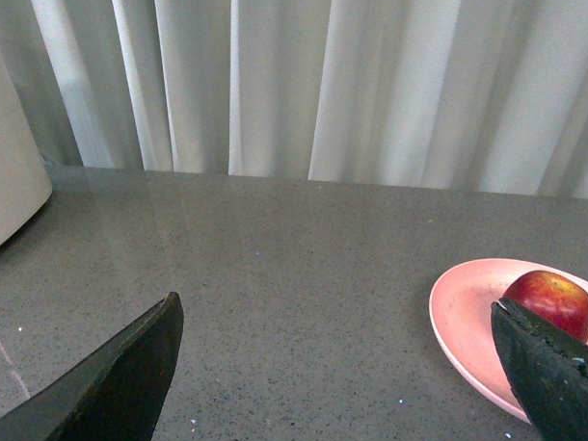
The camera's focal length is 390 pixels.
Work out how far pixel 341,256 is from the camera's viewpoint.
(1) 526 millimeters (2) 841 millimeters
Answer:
1
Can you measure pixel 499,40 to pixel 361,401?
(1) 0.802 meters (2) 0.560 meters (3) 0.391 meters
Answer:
2
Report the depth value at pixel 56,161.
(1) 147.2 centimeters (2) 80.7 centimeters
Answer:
2
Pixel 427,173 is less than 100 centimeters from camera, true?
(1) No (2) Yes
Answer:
2
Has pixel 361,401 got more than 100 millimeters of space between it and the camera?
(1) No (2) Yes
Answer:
2
